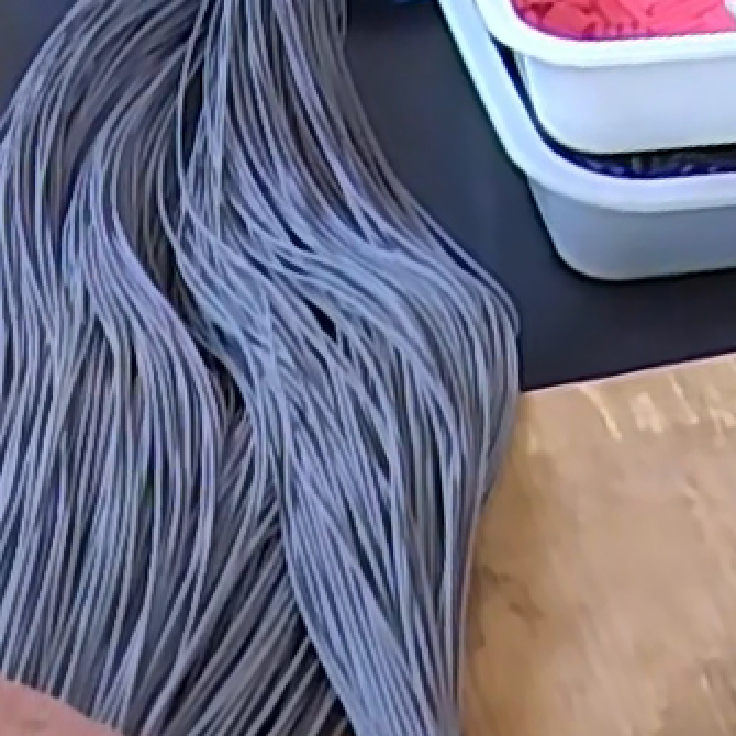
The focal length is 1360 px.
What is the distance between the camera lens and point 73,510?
446 millimetres

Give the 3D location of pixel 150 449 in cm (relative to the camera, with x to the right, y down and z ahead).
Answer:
(-7.5, 2.8, 47.5)

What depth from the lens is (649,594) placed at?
460 mm

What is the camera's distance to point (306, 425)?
1.589 feet

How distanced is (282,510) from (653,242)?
0.233 m

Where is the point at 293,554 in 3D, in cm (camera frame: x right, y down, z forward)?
(-2.5, 6.1, 45.5)

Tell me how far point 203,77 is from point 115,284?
16.5cm

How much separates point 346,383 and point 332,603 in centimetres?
9.2

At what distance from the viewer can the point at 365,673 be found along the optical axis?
0.412 metres

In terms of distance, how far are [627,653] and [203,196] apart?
0.302m

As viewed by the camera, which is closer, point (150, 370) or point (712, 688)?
point (712, 688)

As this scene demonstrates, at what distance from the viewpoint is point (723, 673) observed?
1.442 feet

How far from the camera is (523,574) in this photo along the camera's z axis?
466mm

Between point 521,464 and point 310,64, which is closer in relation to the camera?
point 521,464

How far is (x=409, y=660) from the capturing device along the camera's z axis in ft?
1.357

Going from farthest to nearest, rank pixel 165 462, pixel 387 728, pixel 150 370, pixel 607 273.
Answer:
pixel 607 273, pixel 150 370, pixel 165 462, pixel 387 728

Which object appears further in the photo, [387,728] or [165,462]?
[165,462]

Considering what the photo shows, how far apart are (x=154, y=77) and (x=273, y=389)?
0.258 metres

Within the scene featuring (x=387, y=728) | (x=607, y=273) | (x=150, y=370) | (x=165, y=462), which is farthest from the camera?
(x=607, y=273)

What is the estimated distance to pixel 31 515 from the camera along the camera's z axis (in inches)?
17.50

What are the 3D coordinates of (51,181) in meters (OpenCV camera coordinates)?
(-0.151, -0.089, 0.642)

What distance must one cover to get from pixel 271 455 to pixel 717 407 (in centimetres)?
17.2

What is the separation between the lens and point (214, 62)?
2.272 ft
